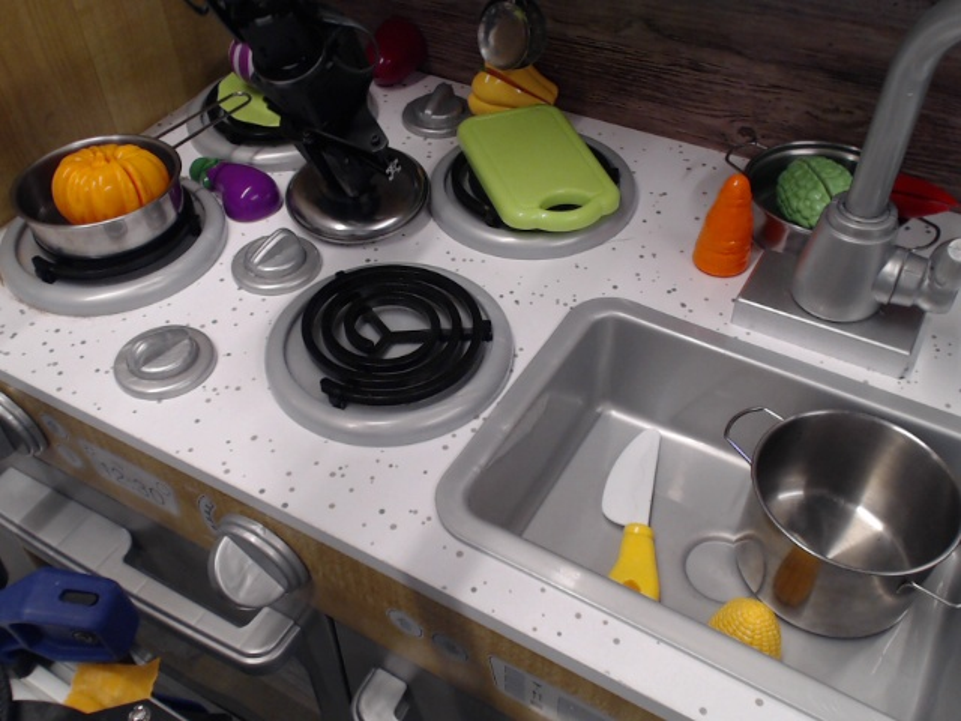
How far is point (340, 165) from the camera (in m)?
0.52
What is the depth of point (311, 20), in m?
0.46
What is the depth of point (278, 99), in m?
0.52
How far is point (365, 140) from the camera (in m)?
0.49
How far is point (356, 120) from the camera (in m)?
0.50
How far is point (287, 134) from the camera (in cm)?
53.0
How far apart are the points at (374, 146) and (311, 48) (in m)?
0.06
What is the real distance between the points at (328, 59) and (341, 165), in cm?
6.1
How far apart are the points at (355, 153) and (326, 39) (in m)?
0.07
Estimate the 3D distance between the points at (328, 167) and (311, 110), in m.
0.08
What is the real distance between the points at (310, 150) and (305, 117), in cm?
4.3
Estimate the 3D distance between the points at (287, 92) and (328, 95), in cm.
2.1
